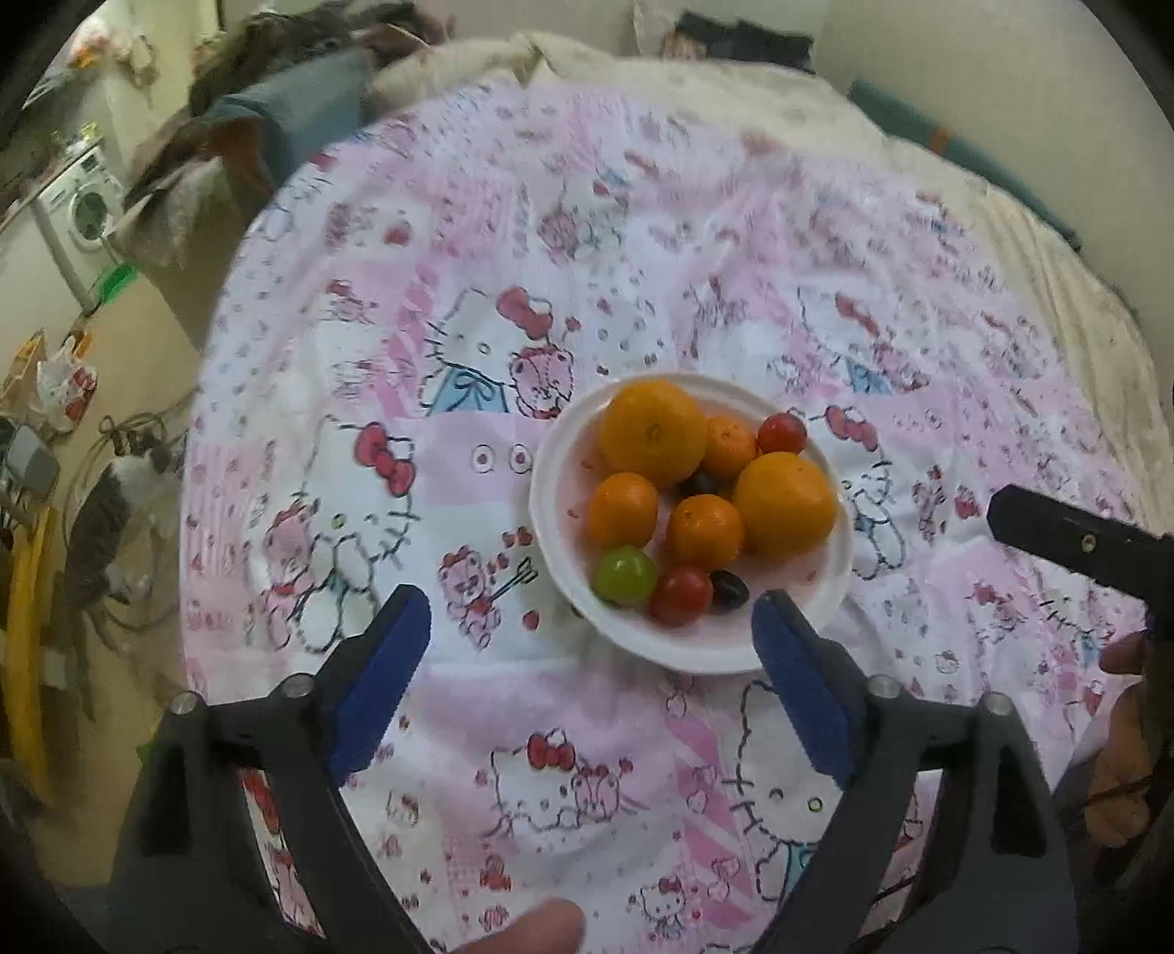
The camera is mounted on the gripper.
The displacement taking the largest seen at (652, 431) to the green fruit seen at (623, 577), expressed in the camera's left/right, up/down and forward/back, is 1 inch to the left, 3 inches down and 1 inch back.
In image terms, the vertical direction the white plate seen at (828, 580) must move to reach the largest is up.
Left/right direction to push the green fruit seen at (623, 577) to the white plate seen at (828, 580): right.
